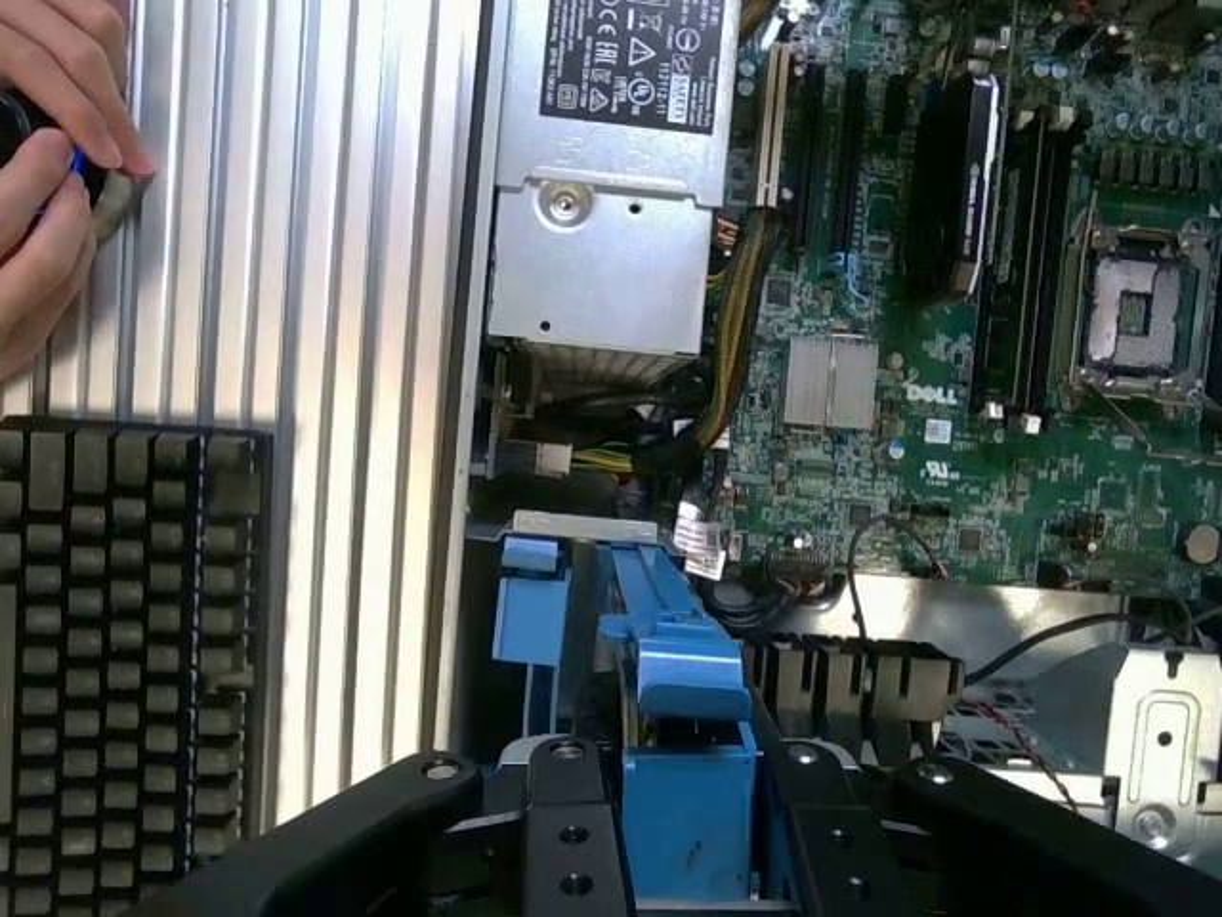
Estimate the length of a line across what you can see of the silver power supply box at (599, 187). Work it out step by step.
True size ≈ 6.5 cm
Edge pixels: (497, 181), (722, 196)
Apparent size = √((722 - 497)² + (196 - 181)²) = 225 px
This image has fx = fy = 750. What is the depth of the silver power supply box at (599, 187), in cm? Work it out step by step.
Distance = focal length · true size / apparent size = 750 · 6.5 / 225 = 21.7 cm
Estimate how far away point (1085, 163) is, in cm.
37.4
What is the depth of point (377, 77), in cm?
37.8
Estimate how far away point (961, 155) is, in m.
0.31
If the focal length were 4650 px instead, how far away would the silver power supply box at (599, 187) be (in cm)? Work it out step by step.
Distance = focal length · true size / apparent size = 4650 · 6.5 / 225 = 134.3 cm
